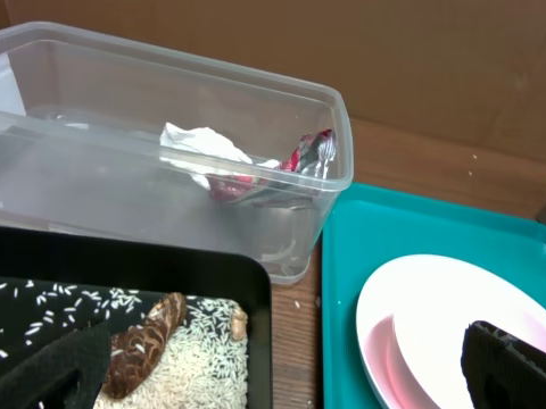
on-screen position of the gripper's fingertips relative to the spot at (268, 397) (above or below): above
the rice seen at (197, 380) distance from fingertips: 15.9 centimetres
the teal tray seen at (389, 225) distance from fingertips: 32.0 centimetres
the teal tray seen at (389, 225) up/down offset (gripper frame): down 12.1 centimetres
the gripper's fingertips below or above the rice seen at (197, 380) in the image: above
